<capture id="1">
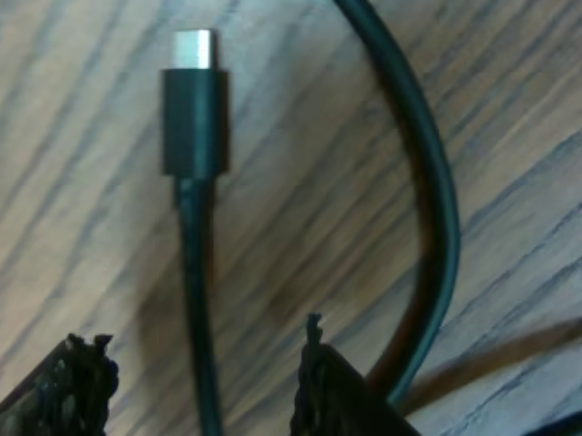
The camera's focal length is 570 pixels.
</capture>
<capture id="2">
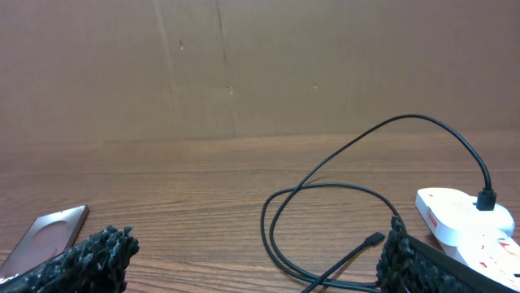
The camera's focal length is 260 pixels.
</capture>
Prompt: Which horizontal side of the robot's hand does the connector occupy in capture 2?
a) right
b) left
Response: a) right

